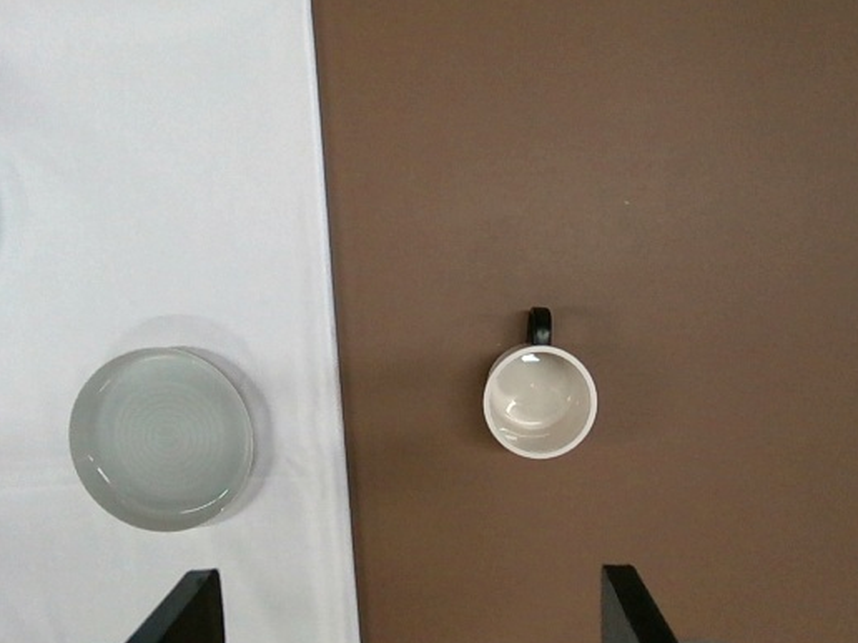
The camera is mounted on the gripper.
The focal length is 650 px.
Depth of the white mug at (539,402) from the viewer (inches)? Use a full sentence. In camera coordinates, the white mug at (539,402) has a depth of 24 in.
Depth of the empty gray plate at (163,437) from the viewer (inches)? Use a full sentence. In camera coordinates, the empty gray plate at (163,437) has a depth of 25 in.
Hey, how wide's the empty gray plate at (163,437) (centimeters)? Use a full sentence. The width across the empty gray plate at (163,437) works out to 18 cm.
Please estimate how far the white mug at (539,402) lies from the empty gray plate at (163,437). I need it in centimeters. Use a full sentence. The white mug at (539,402) and the empty gray plate at (163,437) sit about 37 cm from each other.
